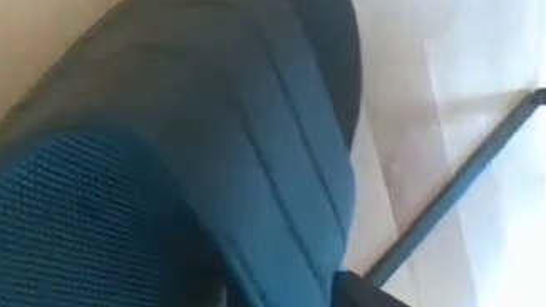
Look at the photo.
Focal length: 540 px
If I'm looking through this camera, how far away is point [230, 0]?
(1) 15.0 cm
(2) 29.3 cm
1
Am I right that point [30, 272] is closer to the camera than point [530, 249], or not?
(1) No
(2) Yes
2
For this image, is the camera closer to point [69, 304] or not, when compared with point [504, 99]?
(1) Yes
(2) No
1
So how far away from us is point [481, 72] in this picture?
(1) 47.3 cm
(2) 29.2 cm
2
